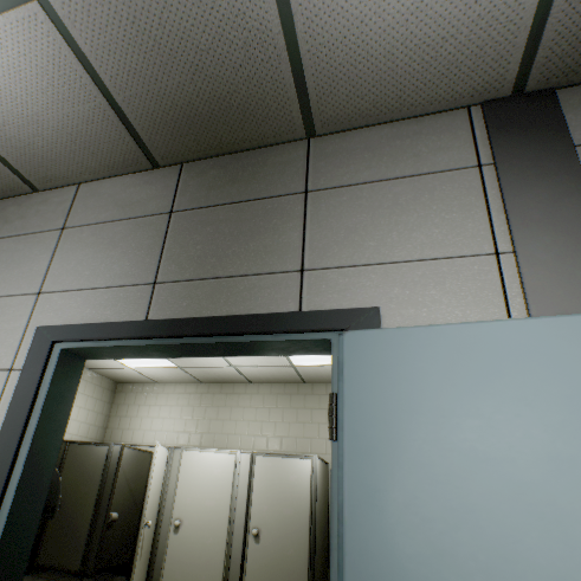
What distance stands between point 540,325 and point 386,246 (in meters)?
0.69

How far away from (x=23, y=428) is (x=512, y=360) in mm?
2152

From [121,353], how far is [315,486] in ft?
12.3

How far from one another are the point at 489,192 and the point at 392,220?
423mm

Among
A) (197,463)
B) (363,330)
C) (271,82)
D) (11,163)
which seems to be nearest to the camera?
(363,330)

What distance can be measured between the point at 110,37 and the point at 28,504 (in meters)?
2.25

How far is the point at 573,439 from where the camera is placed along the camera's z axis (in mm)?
1144

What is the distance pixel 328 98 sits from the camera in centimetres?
205

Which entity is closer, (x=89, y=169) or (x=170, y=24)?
(x=170, y=24)

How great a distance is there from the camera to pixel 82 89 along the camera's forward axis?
2.01 m

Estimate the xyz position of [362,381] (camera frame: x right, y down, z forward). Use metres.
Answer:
(0.26, 0.34, 1.41)

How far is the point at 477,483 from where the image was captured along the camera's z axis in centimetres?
115

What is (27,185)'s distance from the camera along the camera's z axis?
264 cm

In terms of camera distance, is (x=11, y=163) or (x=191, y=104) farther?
(x=11, y=163)

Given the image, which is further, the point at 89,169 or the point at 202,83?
the point at 89,169

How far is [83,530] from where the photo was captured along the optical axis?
5.06 meters

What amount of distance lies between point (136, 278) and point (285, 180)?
99 centimetres

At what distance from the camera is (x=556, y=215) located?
5.43 feet

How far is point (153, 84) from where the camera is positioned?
1990mm

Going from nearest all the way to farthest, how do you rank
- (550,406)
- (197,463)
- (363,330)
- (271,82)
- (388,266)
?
(550,406) → (363,330) → (388,266) → (271,82) → (197,463)

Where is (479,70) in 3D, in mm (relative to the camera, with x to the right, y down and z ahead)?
(856, -997, 1925)

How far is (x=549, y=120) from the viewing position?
1.90 metres

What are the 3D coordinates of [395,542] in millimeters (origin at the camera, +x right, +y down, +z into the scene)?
(321, 777, 1130)
